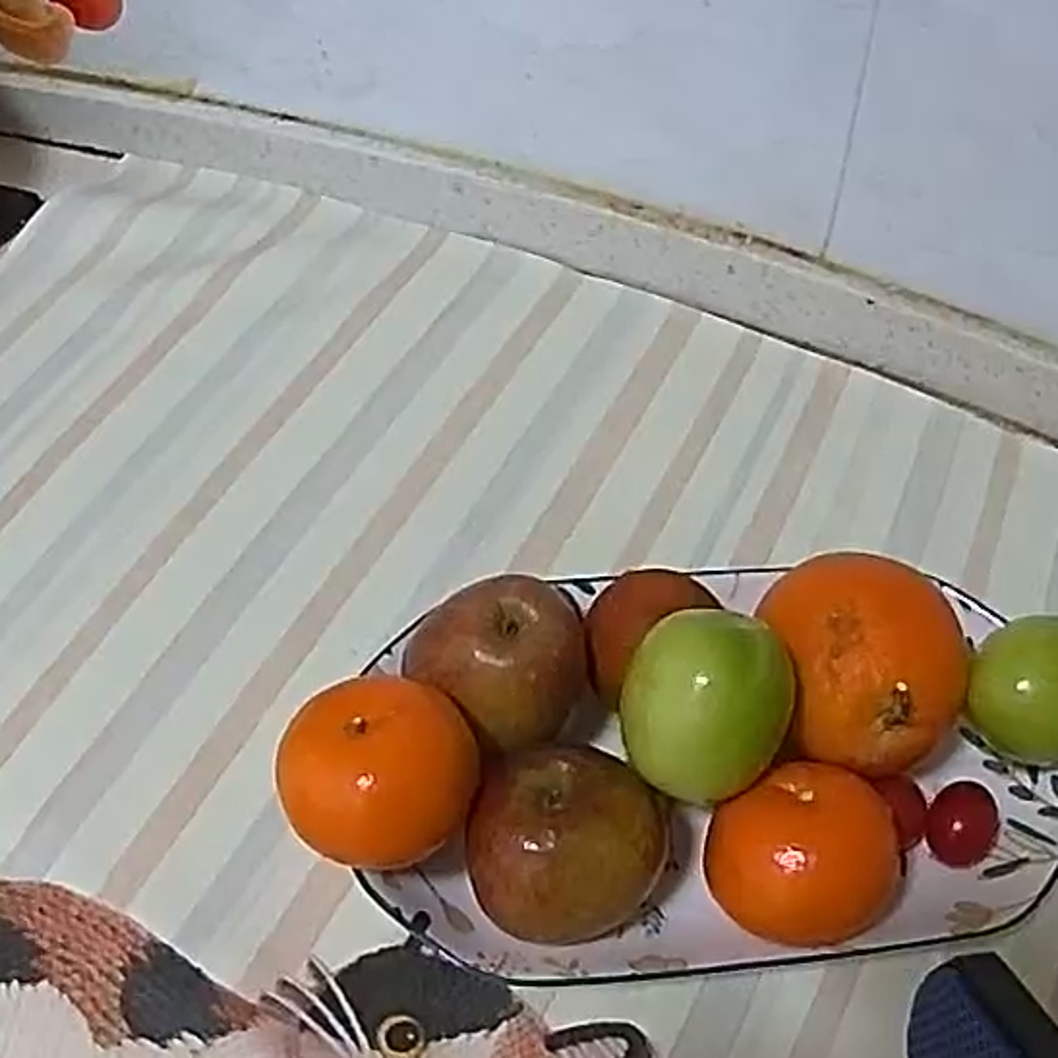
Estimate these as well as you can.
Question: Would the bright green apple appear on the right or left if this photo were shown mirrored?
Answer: left

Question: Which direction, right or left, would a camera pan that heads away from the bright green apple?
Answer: left

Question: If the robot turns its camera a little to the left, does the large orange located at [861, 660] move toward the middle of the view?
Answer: no

